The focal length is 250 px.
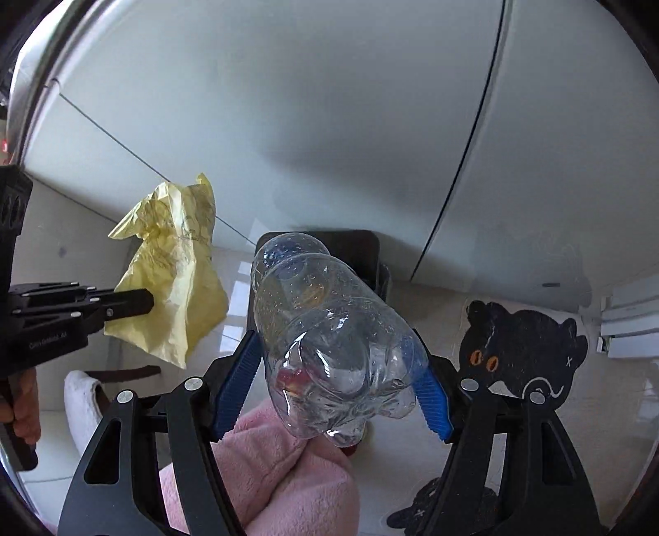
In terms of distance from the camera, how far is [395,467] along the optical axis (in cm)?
55.7

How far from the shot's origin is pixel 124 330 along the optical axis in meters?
0.12

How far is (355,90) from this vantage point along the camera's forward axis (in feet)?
0.42

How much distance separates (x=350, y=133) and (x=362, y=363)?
0.527 ft

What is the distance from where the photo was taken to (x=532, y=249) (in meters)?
0.26

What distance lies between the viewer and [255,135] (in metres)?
0.19

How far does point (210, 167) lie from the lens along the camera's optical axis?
0.26 m

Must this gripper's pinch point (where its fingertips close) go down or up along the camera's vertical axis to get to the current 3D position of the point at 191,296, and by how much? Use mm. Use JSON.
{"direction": "up", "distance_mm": 22}

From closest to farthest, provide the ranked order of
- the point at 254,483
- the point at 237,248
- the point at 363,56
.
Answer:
the point at 363,56, the point at 254,483, the point at 237,248

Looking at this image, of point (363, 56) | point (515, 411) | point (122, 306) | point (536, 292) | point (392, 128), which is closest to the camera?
point (515, 411)

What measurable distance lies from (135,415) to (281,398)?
5.5cm

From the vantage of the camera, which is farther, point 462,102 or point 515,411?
point 462,102

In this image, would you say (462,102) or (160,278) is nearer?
(462,102)

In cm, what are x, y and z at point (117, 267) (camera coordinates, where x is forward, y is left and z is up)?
(82.9, 93.3, 1.5)

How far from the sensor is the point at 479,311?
2.035 ft

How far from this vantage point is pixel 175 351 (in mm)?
124

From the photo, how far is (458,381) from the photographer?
7.3 centimetres

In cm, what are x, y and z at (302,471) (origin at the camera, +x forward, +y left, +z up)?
(41.1, 5.6, -42.4)

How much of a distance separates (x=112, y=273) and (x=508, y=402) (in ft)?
4.11

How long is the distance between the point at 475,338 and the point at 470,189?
0.56 metres

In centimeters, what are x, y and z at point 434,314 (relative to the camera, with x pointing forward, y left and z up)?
(64.7, -29.1, -11.8)

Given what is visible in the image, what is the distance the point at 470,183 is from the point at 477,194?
0.02 m

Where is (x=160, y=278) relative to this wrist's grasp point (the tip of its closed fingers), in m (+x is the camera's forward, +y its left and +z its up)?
(0.026, 0.124, 0.031)

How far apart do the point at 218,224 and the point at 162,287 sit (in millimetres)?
389

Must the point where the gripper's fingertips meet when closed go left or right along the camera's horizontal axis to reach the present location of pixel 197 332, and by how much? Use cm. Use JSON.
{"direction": "left", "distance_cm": 7.8}

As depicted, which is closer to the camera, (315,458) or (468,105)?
(468,105)

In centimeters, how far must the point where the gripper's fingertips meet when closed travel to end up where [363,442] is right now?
66.0
